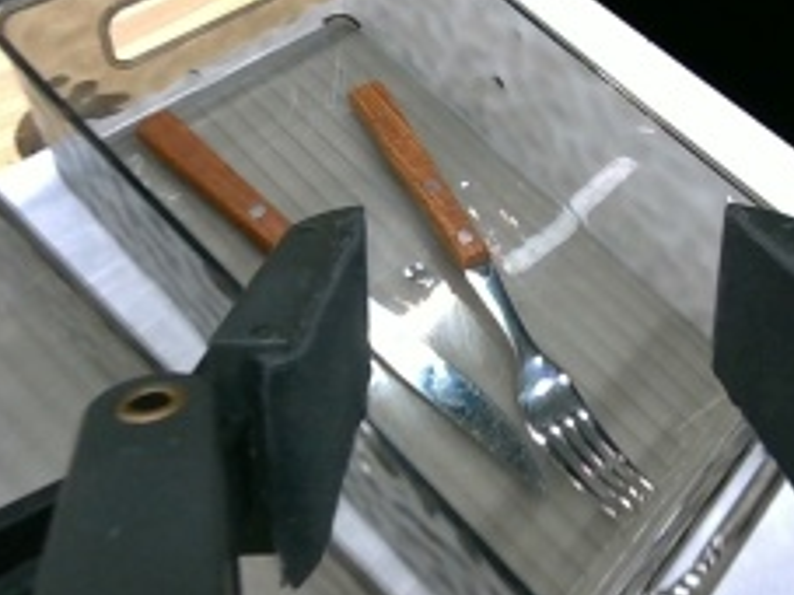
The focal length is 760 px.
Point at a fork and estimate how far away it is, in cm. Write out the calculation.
Location: (561, 425)
Edge pixels: (350, 99), (626, 512)
Span in pixels = sqrt((626 - 350)**2 + (512 - 99)**2) = 497 px
True span ~ 19.8 cm
Distance from the camera = focal length * true span / span in pixels = 760 * 19.8 / 497 = 30.3 cm
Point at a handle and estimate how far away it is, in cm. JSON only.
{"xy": [372, 99], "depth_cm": 32.6}
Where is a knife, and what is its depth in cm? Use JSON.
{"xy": [407, 358], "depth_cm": 27.8}
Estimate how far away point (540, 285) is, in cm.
30.9
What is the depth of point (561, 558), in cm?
25.3
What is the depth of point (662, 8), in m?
1.120
